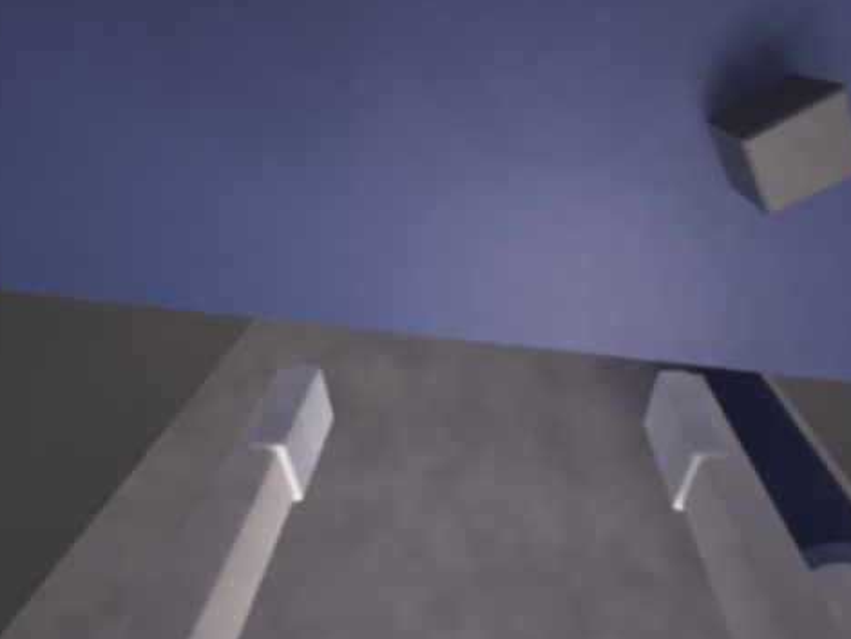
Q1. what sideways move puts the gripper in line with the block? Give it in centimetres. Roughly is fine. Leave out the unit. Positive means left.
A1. -12

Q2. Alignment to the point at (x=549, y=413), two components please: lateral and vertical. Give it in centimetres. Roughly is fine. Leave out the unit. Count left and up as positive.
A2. -8, -33

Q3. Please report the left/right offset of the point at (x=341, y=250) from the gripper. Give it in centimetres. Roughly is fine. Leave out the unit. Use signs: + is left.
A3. 8

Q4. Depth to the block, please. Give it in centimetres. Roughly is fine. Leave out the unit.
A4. 17

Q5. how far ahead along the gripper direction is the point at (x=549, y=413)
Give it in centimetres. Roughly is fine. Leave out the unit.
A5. 27

